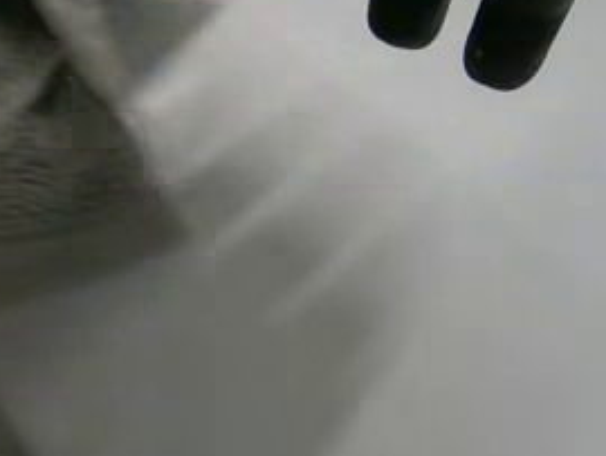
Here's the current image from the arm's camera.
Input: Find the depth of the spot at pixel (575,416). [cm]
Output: 24.7cm
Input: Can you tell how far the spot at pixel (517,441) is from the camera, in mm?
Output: 234mm
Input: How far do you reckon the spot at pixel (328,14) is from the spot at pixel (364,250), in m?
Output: 0.092m
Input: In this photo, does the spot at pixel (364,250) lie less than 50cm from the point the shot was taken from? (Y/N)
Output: Y
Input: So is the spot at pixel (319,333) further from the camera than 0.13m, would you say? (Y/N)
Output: Y
